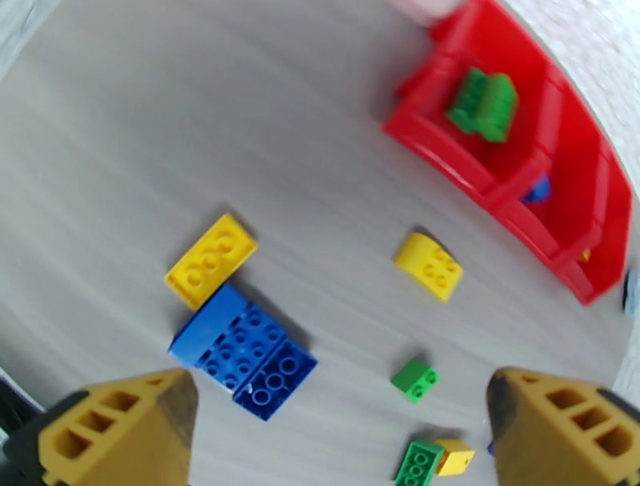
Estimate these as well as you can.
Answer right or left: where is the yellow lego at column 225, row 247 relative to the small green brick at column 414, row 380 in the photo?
left

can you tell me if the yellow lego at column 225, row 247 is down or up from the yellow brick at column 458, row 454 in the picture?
up

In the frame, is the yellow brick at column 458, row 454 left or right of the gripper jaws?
right

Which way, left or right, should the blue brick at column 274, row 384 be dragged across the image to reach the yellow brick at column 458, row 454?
right

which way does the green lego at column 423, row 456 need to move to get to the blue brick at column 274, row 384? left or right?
left

